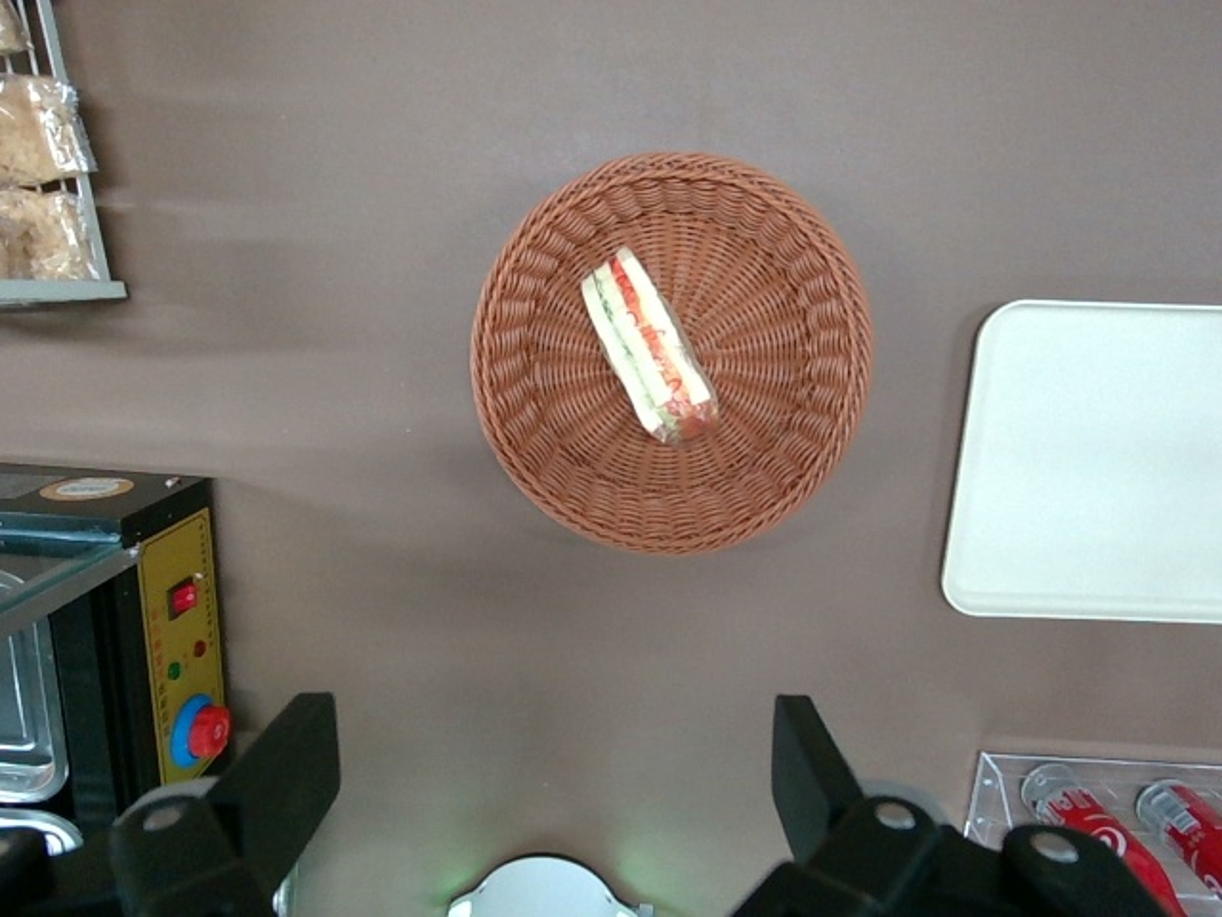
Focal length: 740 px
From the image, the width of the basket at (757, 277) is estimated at 28.8 centimeters.
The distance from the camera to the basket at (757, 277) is 56.4 centimeters.
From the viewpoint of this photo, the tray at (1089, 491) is 61.1 centimeters away.
